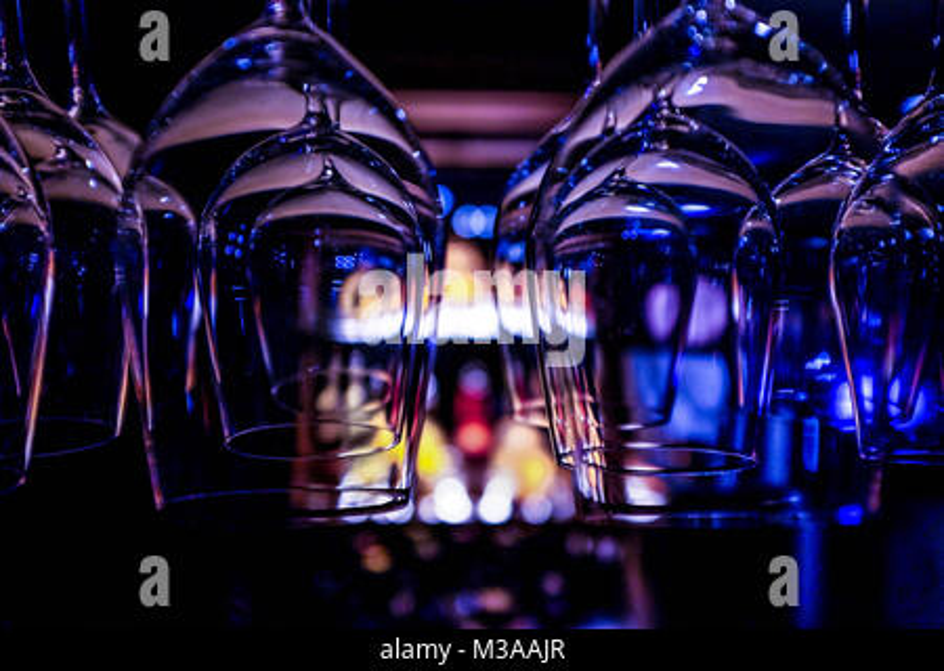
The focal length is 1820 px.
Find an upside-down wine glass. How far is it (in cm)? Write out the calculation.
Location: (708, 326)
Edges: (649, 502), (666, 91)
Apparent span = √((666 − 649)² + (502 − 91)²) = 411 px
Real span ≈ 11.4 cm
Distance from the camera = focal length × real span ÷ apparent span = 1820 × 11.4 ÷ 411 = 50.5 cm
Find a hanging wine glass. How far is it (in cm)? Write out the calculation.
Location: (317, 315)
Edges: (313, 93), (334, 512)
Apparent span = √((334 − 313)² + (512 − 93)²) = 420 px
Real span ≈ 11.6 cm
Distance from the camera = focal length × real span ÷ apparent span = 1820 × 11.6 ÷ 420 = 50.3 cm
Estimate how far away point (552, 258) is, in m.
0.497
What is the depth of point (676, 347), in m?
0.504
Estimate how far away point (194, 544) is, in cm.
46.3
